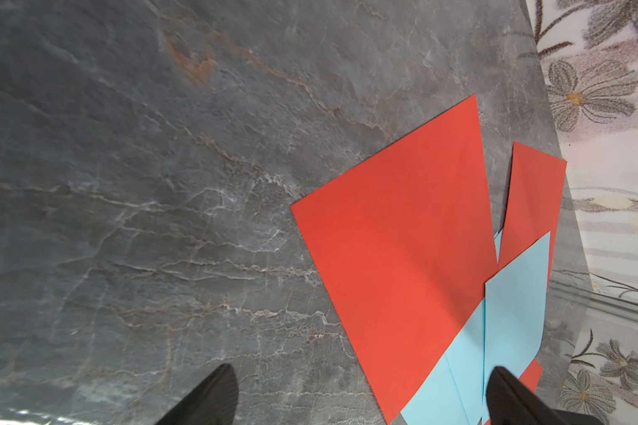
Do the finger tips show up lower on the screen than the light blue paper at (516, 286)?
Yes
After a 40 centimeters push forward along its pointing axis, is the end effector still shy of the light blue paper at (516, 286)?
No
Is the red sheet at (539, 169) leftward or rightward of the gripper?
Right
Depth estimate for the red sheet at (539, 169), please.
Around 35.7 centimeters
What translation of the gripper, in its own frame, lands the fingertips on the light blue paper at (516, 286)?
20.6 centimeters to the right, 14.4 centimeters down and 22.8 centimeters forward
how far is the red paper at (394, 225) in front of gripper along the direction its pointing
Around 11.8 centimeters
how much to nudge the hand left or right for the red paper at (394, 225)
2.6 centimeters to the right
